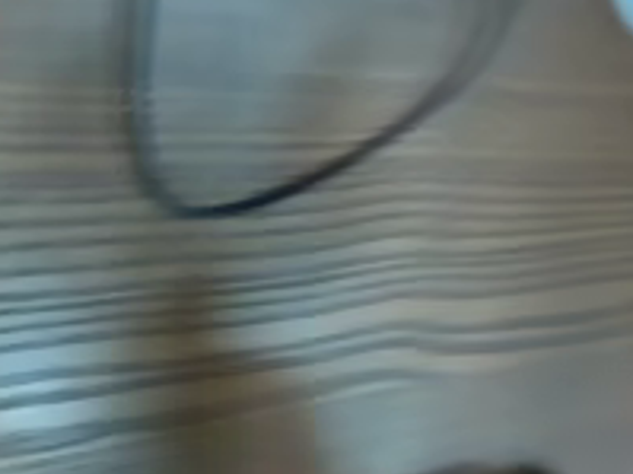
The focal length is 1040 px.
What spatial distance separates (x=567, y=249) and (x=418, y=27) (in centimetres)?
18.3

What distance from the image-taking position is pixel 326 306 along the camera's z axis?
0.45 meters

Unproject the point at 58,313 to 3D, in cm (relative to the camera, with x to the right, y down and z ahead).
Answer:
(-9.0, 2.7, 35.1)

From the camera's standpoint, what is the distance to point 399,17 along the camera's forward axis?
1.344ft

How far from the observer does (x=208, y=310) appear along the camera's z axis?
1.309ft

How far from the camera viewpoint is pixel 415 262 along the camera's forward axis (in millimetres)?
474

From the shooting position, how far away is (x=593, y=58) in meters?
0.51

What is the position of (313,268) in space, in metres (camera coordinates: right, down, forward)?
(-0.003, 0.013, 0.432)

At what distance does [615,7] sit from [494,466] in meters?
0.25

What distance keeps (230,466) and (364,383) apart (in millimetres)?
78

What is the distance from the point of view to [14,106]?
0.31m

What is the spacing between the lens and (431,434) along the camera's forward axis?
538 millimetres

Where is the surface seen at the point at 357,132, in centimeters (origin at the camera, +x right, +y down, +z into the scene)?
(1.4, -4.1, 41.8)

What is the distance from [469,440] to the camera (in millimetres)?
563

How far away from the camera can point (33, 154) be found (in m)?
0.32
